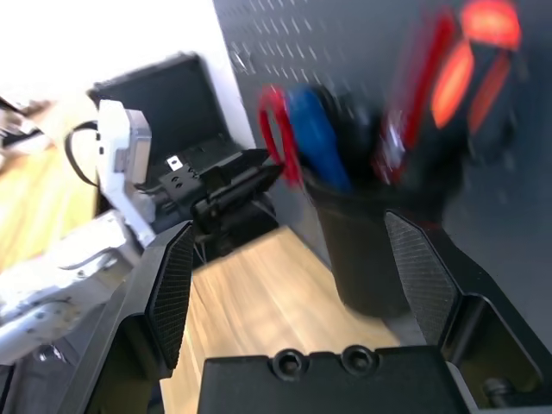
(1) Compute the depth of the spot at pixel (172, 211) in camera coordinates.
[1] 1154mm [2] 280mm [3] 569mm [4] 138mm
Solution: [2]
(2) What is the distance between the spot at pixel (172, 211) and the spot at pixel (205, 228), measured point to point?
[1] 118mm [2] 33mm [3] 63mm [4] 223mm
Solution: [2]
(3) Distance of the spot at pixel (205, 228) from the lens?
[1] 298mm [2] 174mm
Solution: [1]
